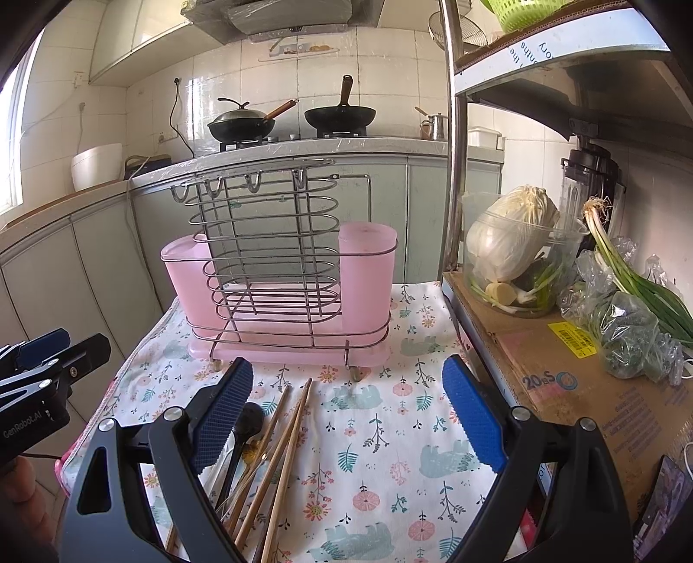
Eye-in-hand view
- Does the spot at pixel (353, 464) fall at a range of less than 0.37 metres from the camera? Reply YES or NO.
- YES.
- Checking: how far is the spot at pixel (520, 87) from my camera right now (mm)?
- Approx. 241 millimetres.
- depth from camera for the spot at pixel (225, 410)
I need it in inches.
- Approx. 3.3 inches.
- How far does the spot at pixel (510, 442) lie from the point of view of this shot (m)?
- Approx. 0.061 metres.
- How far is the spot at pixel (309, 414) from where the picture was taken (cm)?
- Approx. 26.2 centimetres.
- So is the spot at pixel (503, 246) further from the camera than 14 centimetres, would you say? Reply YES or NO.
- YES.
